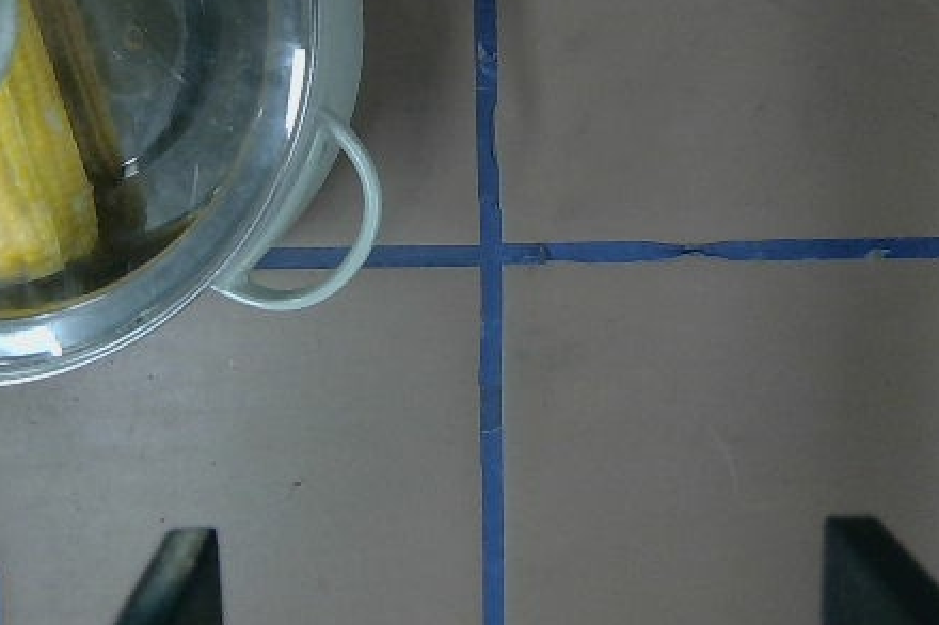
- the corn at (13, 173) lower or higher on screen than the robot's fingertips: higher
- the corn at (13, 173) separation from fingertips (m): 0.26
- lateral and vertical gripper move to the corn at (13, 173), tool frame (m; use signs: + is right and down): [-0.17, -0.04]
